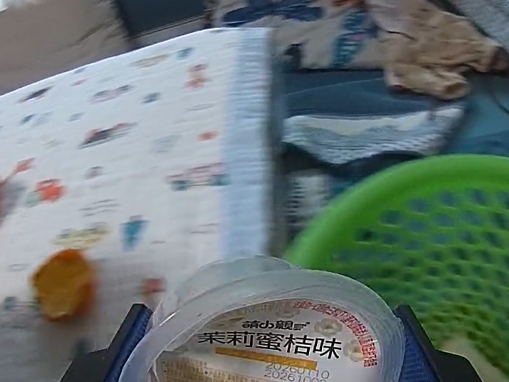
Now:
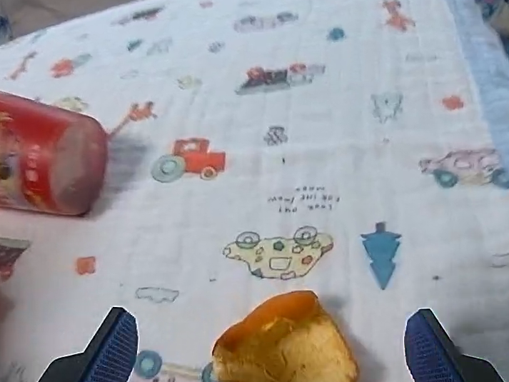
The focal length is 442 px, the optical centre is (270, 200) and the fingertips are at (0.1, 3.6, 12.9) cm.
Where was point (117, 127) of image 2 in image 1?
[9, 176]
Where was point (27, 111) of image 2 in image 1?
out of view
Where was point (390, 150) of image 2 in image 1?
[157, 172]
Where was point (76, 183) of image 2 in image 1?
out of view
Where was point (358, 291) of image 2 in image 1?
[114, 254]
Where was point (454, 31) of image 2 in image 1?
[233, 81]
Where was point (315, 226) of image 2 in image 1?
[102, 221]
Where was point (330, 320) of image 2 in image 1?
[93, 269]
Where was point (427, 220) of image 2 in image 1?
[166, 210]
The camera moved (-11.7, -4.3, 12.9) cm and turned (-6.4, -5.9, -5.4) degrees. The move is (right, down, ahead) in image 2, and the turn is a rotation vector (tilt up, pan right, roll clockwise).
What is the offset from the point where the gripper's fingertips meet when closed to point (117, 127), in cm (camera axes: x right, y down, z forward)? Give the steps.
Match in image 1: (9, 176)
Lens distortion: too large to triangulate
Depth ≈ 28.7 cm
Right of the camera ≈ -10.5 cm
Down from the camera ≈ -5.0 cm
From the fingertips = (right, down, depth) − fingertips = (-10.5, -5.0, 28.7) − (0.1, 3.6, 12.9) = (-10.6, -8.6, 15.8) cm
Would the fingertips close on that exact spot? no
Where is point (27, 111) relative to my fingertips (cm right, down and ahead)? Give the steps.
Match in image 1: out of view, so can't triangulate
Depth ≈ 21.3 cm
Right of the camera ≈ -13.4 cm
Down from the camera ≈ -4.9 cm
From the fingertips = (right, down, depth) − fingertips = (-13.4, -4.9, 21.3) − (0.1, 3.6, 12.9) = (-13.5, -8.5, 8.4) cm
Would the fingertips close on that exact spot? no
